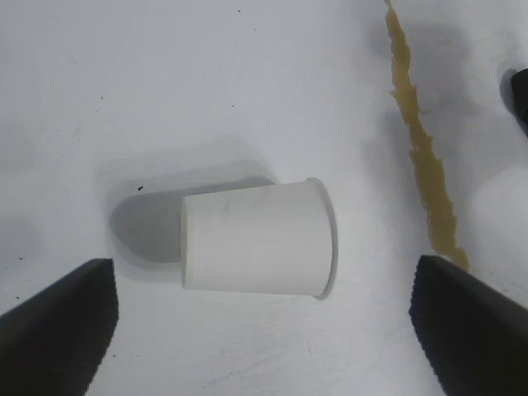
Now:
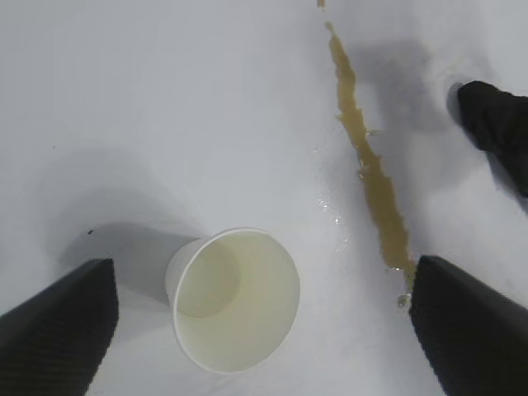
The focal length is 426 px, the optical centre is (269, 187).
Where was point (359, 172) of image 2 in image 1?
[410, 152]
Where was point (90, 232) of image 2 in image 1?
[140, 188]
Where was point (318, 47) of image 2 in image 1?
[375, 20]
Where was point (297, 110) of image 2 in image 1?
[352, 82]
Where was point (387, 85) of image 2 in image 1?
[441, 65]
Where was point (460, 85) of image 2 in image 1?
[514, 72]
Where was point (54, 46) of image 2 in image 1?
out of view
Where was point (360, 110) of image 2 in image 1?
[414, 88]
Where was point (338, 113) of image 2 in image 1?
[392, 88]
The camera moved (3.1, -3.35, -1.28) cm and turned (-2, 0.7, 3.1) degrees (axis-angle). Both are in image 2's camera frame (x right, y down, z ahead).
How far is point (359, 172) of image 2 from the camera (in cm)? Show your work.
Same point in image 1: (410, 152)
Lens distortion: small
With the camera's turn undone = (410, 152) rotated by (2, -0.7, -3.1) degrees = (402, 130)
Disparity in x = 402 − 359 = 43 px
Pixels from centre = 402 − 269 = 133 px
Depth = (focal length × move right − pixels from centre × move ahead) / disparity = (426 × 3.1 − 133 × (-1.28)) / 43 = (1320.6 − (-170.24)) / 43 = 1490.84 / 43 = 34.7 cm
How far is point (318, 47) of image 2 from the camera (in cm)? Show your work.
Same point in image 1: (375, 20)
Lens distortion: small
With the camera's turn undone = (375, 20) rotated by (2, -0.7, -3.1) degrees = (361, -2)
Disparity in y = -2 − 47 = -49 px
Pixels from centre = -2 − 187 = -189 px
Depth = (focal length × move down − pixels from centre × move ahead) / disparity = (426 × (-3.35) − (-189) × (-1.28)) / (-49) = (-1427.1 − 241.92) / (-49) = -1669.02 / (-49) = 34.1 cm
